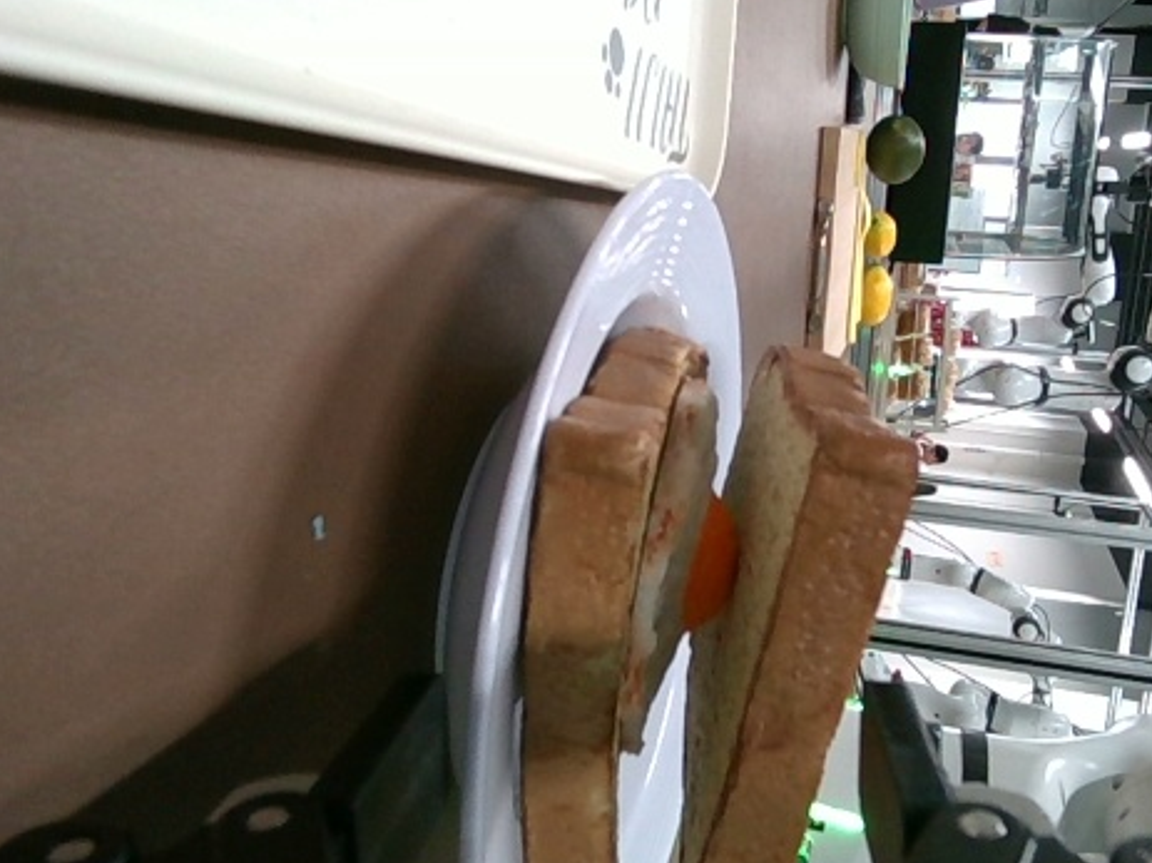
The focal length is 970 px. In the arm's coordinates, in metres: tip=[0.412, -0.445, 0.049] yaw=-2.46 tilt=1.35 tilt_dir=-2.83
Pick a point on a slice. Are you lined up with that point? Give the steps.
Slice: at (819, 476)
Going straight down, the gripper lands at: (510, 726)
Gap right in the picture ≈ 0.037 m
Gap up in the picture ≈ 0.036 m
Picture right, in the arm's axes = (cos(yaw), sin(yaw)) = (cos(-2.46), sin(-2.46)) = (-0.777, -0.630)
Picture up, in the arm's axes = (-sin(yaw), cos(yaw)) = (0.630, -0.777)
Move = gap right × picture right + gap up × picture up = 0.037 × (-0.777, -0.630) + 0.036 × (0.630, -0.777) = (-0.006, -0.051) m
Target = tip + move = (0.412, -0.445) + (-0.006, -0.051) = (0.406, -0.496) m
Length of the move = √((-0.006)² + (-0.051)²) = 0.051 m
Lined up (within 0.02 m)? 0.051 ≥ 0.02, so no
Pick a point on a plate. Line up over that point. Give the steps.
Plate: at (660, 269)
Going straight down, the gripper lands at: (510, 726)
Gap right in the picture ≈ 0.112 m
Gap up in the picture ≈ 0.047 m
Picture right, in the arm's axes = (cos(yaw), sin(yaw)) = (cos(-2.46), sin(-2.46)) = (-0.777, -0.630)
Picture up, in the arm's axes = (-sin(yaw), cos(yaw)) = (0.630, -0.777)
Move = gap right × picture right + gap up × picture up = 0.112 × (-0.777, -0.630) + 0.047 × (0.630, -0.777) = (-0.057, -0.107) m
Target = tip + move = (0.412, -0.445) + (-0.057, -0.107) = (0.355, -0.552) m
Length of the move = √((-0.057)² + (-0.107)²) = 0.121 m
Lined up before the move (within 0.02 m)? 0.121 ≥ 0.02, so no
